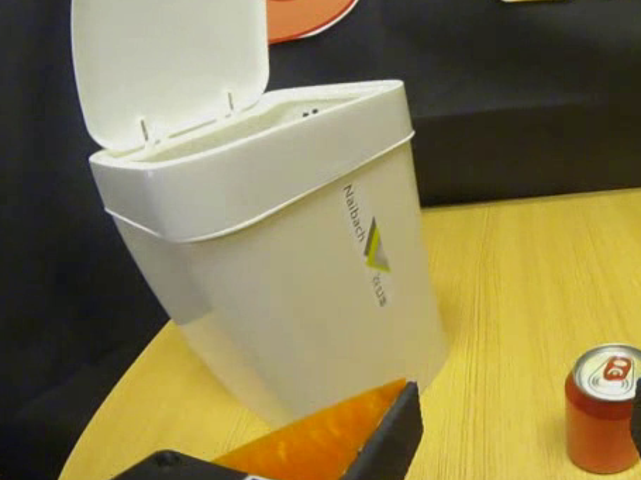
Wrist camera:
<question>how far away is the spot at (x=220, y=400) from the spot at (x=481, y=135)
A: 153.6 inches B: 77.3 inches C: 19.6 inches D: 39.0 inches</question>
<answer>C</answer>
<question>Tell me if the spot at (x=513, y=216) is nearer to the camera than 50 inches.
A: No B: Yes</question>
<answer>B</answer>
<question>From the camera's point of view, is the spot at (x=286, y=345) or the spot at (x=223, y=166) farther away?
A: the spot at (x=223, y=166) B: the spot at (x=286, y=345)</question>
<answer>B</answer>
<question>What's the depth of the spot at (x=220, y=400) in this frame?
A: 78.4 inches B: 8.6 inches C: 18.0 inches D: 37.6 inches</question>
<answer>C</answer>
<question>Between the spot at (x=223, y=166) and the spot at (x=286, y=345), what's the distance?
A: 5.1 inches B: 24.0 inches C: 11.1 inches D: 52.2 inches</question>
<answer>A</answer>
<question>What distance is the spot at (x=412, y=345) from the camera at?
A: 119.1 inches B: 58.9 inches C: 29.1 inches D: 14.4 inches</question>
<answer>D</answer>
